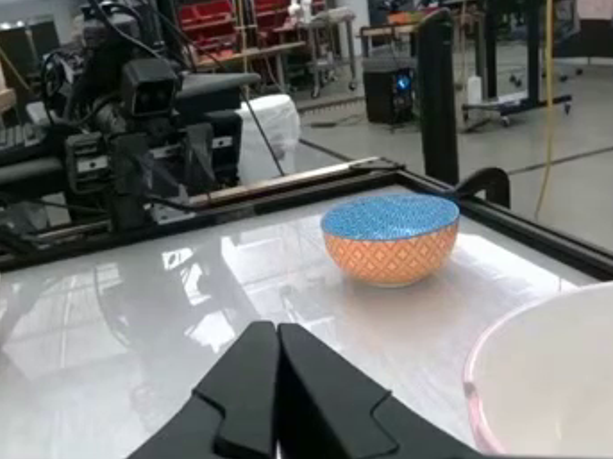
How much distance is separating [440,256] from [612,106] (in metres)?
4.090

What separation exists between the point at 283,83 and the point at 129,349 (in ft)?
13.914

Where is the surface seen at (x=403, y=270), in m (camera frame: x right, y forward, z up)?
(0.080, 0.517, -0.036)

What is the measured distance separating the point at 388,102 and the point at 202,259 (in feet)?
11.467

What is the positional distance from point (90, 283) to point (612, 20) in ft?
15.042

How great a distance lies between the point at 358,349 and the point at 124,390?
6.97 inches

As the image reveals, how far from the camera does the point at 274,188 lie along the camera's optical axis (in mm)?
857

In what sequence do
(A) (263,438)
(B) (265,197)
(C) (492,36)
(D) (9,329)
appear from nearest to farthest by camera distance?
(A) (263,438)
(D) (9,329)
(B) (265,197)
(C) (492,36)

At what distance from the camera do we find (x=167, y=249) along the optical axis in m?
0.721

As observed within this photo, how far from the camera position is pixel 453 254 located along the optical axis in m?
0.590

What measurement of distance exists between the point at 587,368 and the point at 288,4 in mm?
4501

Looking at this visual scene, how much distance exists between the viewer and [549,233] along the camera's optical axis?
1.918 ft

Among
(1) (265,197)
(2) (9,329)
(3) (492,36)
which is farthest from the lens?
(3) (492,36)

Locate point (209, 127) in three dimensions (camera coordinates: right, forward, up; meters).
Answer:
(-0.106, 0.624, 0.110)

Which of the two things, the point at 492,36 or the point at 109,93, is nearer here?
the point at 109,93

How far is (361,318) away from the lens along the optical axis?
484mm

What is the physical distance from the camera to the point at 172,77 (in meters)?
0.587

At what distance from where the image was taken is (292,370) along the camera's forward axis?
3.31 inches

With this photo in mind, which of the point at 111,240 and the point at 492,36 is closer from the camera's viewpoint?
the point at 111,240

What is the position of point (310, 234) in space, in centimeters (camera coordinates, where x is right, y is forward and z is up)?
(0.2, 69.9, -0.7)

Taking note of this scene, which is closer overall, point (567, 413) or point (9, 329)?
point (567, 413)

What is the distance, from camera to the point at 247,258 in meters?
0.651

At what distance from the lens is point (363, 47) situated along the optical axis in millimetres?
4664
